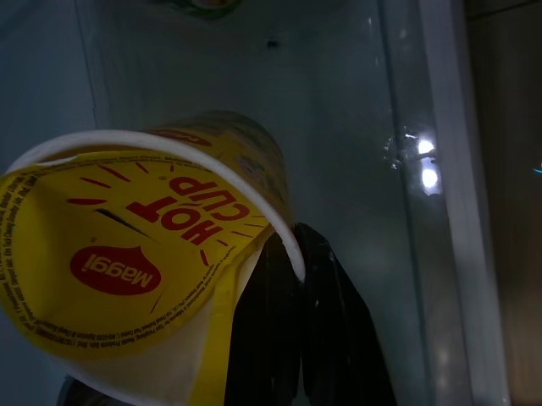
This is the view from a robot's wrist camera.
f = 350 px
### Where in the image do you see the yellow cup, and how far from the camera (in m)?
(136, 245), 0.11 m

